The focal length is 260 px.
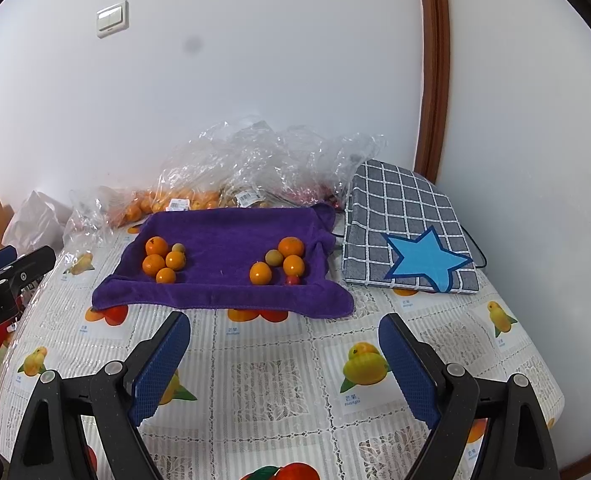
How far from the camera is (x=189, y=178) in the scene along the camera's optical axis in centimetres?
54.9

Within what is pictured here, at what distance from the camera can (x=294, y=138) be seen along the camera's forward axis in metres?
0.44

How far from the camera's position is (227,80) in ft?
1.64

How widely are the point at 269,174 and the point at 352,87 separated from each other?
0.31 m

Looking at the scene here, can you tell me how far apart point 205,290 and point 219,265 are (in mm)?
85

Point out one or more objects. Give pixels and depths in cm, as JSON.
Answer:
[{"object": "purple towel", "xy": [229, 236], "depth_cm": 47.1}, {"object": "tablecloth", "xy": [280, 379], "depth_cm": 25.9}, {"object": "blue star", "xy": [428, 259], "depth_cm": 38.7}]

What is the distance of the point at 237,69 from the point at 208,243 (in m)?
0.40

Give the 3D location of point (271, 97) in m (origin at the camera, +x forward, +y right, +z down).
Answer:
(0.539, -0.053, -0.334)

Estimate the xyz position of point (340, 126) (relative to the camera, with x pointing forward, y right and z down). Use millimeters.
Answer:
(602, 115, -285)

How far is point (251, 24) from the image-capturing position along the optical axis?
426mm

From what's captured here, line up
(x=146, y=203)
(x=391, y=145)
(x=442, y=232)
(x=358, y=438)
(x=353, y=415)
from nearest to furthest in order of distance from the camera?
(x=358, y=438), (x=353, y=415), (x=442, y=232), (x=146, y=203), (x=391, y=145)

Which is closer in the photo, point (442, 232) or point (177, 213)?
point (442, 232)

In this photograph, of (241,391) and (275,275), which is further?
(275,275)

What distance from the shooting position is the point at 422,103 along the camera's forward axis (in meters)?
0.58

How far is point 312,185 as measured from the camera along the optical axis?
1.697 feet

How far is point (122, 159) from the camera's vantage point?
54.7 cm

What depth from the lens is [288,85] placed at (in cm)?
52.9

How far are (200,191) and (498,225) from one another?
0.67 metres
